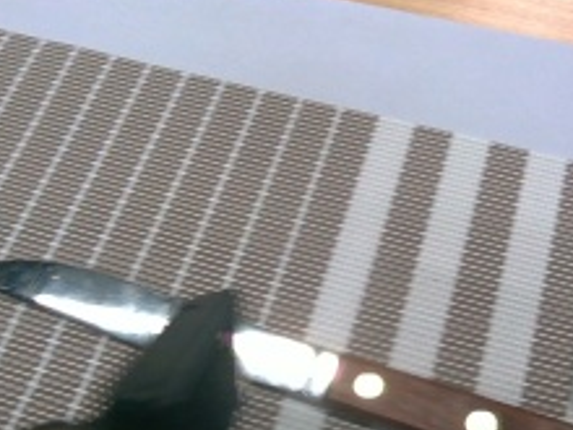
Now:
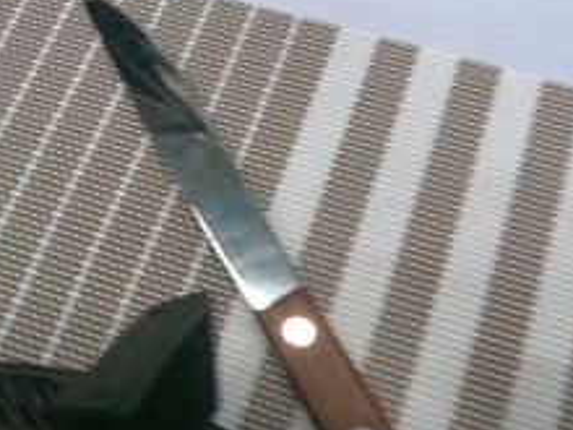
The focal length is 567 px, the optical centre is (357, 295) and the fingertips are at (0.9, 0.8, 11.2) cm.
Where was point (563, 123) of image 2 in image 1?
out of view
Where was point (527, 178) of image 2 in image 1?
[559, 251]
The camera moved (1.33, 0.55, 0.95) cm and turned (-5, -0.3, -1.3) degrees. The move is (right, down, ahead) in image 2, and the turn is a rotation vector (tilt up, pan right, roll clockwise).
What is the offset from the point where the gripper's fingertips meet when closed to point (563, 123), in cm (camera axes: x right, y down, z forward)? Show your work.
Match in image 1: out of view, so can't triangulate
Estimated depth ≈ 14.4 cm
Right of the camera = (x − centre x) × depth / focal length = (563 − 357) × 14.4 / 567 = 5.2 cm
Down from the camera = (y − centre y) × depth / focal length = (123 − 295) × 14.4 / 567 = -4.4 cm
Offset = (right, down, depth) − fingertips = (5.2, -4.4, 14.4) − (0.9, 0.8, 11.2) = (4.3, -5.2, 3.2) cm
Between the fingers? no
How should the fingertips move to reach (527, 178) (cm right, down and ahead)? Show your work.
Match in image 1: (559, 251)
Lens distortion: small
Without the rotation = (559, 251) rotated by (5, 0.3, 1.3) degrees = (566, 205)
Shift in x = 566 − 527 = 39 px
Pixels from centre = 566 − 357 = 209 px
Depth = (focal length × move right − pixels from centre × move ahead) / shift = (567 × 1.33 − 209 × 0.95) / 39 = (754.11 − 198.55) / 39 = 555.56 / 39 = 14.2 cm
Right of the camera = (x − centre x) × depth / focal length = (527 − 357) × 14.2 / 567 = 4.3 cm
Down from the camera = (y − centre y) × depth / focal length = (178 − 295) × 14.2 / 567 = -2.9 cm
Offset = (right, down, depth) − fingertips = (4.3, -2.9, 14.2) − (0.9, 0.8, 11.2) = (3.4, -3.7, 3.0) cm
Between the fingers? no
